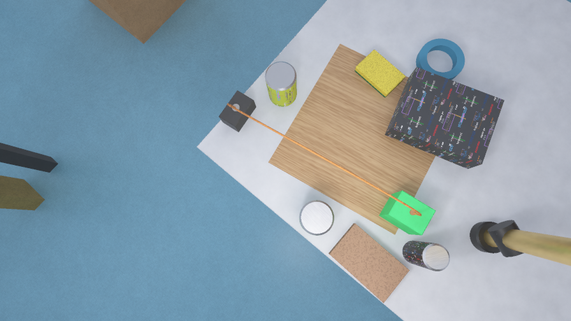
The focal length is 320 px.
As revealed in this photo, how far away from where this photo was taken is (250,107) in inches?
31.65

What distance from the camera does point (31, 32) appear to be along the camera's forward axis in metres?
1.73

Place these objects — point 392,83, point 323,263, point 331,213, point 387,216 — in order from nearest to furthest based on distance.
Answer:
1. point 331,213
2. point 387,216
3. point 392,83
4. point 323,263

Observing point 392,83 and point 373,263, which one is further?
point 392,83

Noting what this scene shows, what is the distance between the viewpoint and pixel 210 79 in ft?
5.35

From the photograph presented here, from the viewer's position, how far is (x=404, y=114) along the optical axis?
75.5 cm

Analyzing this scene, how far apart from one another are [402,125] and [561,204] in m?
0.43

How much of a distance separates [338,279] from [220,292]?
52.6cm

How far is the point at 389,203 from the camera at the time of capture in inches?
29.13

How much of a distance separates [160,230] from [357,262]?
3.506 feet

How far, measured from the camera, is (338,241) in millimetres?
757

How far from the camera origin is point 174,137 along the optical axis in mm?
1575

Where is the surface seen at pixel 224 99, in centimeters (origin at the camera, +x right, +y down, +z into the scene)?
(-30.9, -30.6, 160.4)

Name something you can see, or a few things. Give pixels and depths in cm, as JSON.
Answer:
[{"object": "sponge", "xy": [379, 73], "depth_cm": 82.3}, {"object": "box", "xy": [369, 262], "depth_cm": 72.8}, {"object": "can", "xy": [426, 255], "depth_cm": 62.5}]

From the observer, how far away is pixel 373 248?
733 mm

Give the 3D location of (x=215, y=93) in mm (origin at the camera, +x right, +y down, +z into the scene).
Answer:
(-356, -340, 1613)

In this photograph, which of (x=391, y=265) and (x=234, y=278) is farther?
(x=234, y=278)

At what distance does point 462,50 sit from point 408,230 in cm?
50.9
